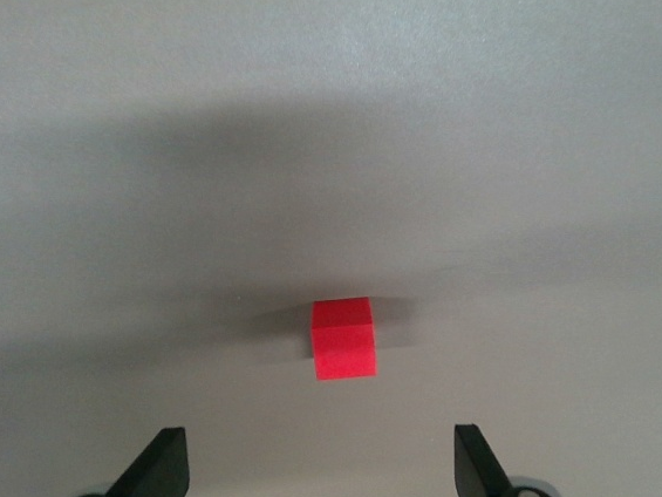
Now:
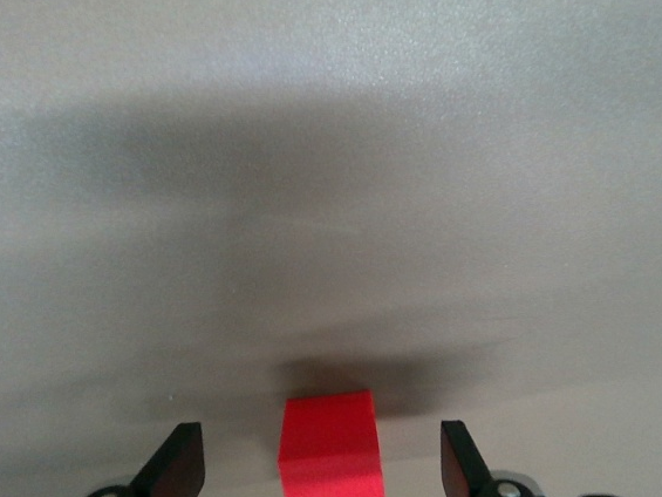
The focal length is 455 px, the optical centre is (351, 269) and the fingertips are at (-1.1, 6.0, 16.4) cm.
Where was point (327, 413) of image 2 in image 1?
[341, 307]
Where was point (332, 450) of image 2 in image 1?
[344, 324]
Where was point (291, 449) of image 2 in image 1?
[318, 323]
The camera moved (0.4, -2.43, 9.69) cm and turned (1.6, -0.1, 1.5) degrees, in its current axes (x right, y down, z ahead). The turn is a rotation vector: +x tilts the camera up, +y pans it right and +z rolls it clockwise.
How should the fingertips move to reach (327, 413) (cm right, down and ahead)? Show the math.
Match in image 1: (341, 307)
Lens distortion: small
With the camera's turn undone = (341, 307) rotated by (-1.6, 0.1, -1.5) degrees = (343, 320)
Shift in y = 320 - 413 = -93 px
Pixels from centre = 320 - 269 = 51 px
Depth = (focal length * move down - pixels from centre * move ahead) / shift = (455 * (-2.43) - 51 * 9.69) / (-93) = (-1105.65 - 494.19) / (-93) = -1599.84 / (-93) = 17.2 cm
Right of the camera = (x - centre x) * depth / focal length = (327 - 351) * 17.2 / 455 = -0.9 cm
Down from the camera = (y - centre y) * depth / focal length = (413 - 269) * 17.2 / 455 = 5.4 cm
From the fingertips = (right, down, depth) - fingertips = (-0.9, 5.4, 17.2) - (-1.1, 6.0, 16.4) = (0.2, -0.6, 0.8) cm
Would closing now pinch that exact spot? maybe
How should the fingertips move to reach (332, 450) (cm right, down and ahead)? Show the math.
Match in image 1: (344, 324)
Lens distortion: small
With the camera's turn undone = (344, 324) rotated by (-1.6, 0.1, -1.5) degrees = (346, 337)
Shift in y = 337 - 450 = -113 px
Pixels from centre = 337 - 269 = 68 px
Depth = (focal length * move down - pixels from centre * move ahead) / shift = (455 * (-2.43) - 68 * 9.69) / (-113) = (-1105.65 - 658.92) / (-113) = -1764.57 / (-113) = 15.6 cm
Right of the camera = (x - centre x) * depth / focal length = (332 - 351) * 15.6 / 455 = -0.7 cm
Down from the camera = (y - centre y) * depth / focal length = (450 - 269) * 15.6 / 455 = 6.2 cm
From the fingertips = (right, down, depth) - fingertips = (-0.7, 6.2, 15.6) - (-1.1, 6.0, 16.4) = (0.4, 0.2, -0.8) cm
Would closing now pinch that exact spot? yes
